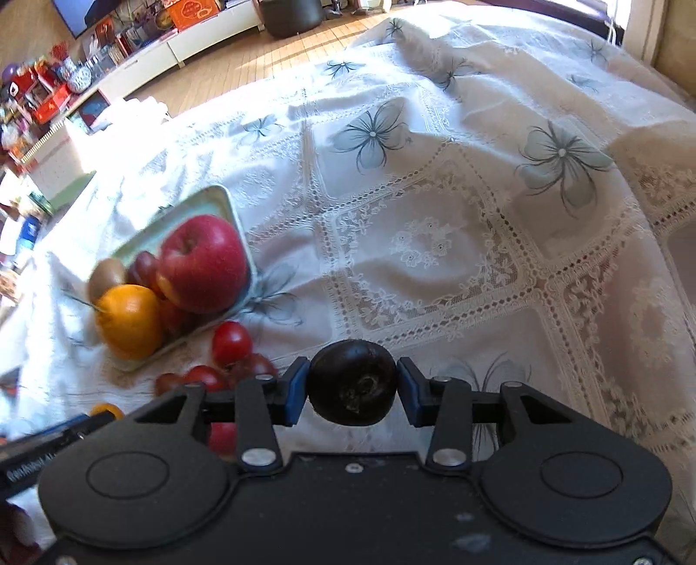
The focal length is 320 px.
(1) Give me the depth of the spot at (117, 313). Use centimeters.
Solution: About 21.5cm
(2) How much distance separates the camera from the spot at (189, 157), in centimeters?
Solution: About 39.1cm
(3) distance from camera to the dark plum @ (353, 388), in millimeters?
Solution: About 119mm
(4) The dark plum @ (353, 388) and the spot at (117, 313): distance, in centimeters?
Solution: About 22.0cm
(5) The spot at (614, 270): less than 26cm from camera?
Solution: Yes
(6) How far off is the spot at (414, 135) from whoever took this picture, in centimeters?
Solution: About 24.7cm
